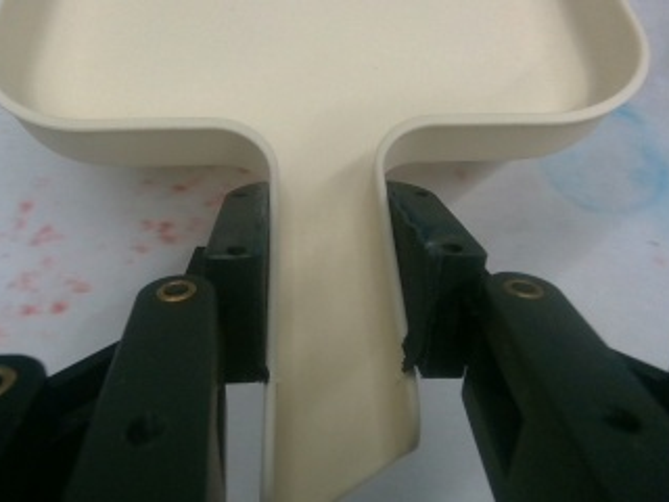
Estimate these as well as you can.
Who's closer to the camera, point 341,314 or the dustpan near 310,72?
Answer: point 341,314
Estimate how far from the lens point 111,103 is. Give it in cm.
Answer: 11.5 cm
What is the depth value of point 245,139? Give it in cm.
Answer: 9.4 cm
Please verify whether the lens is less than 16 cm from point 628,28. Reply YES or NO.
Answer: YES
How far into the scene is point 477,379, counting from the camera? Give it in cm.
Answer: 7.0 cm
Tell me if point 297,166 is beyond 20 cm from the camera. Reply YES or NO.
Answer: NO
